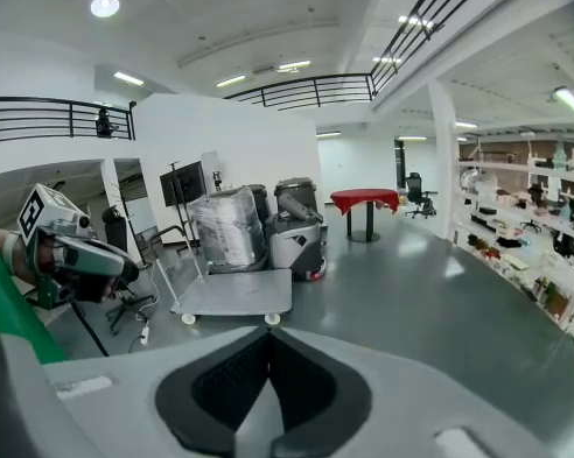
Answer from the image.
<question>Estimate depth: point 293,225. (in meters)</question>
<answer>1.72 m</answer>
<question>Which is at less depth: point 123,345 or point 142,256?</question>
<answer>point 123,345</answer>
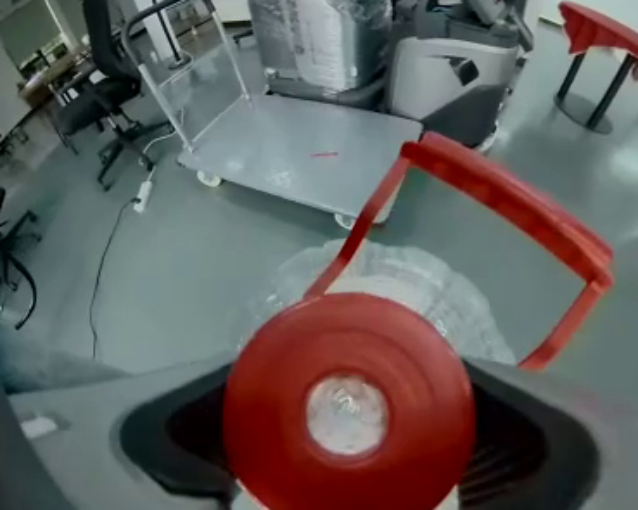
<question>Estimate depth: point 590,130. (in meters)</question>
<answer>1.19 m</answer>
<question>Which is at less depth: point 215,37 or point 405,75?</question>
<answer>point 405,75</answer>
